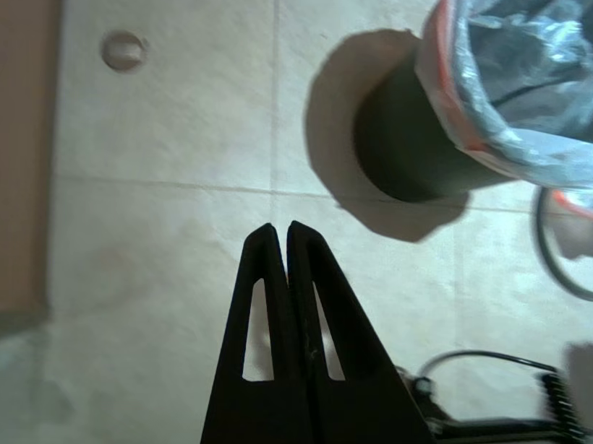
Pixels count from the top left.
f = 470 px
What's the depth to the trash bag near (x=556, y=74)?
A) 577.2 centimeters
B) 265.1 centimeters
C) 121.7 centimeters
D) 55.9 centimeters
D

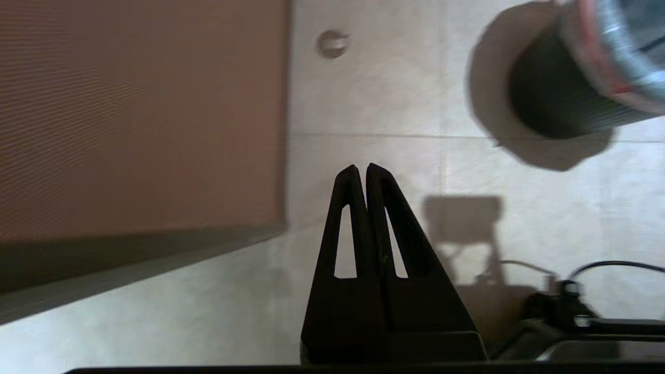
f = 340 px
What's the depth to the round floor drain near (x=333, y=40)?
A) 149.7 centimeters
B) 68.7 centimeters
B

